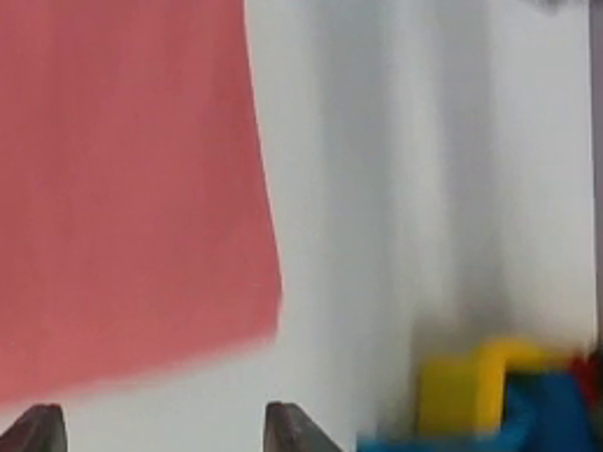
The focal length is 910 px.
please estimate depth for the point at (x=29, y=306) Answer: Around 35.0 cm.
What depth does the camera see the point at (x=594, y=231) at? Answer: Around 86.8 cm.
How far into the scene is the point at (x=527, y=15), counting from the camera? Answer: Around 74.9 cm.
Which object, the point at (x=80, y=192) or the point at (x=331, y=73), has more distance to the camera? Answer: The point at (x=331, y=73).
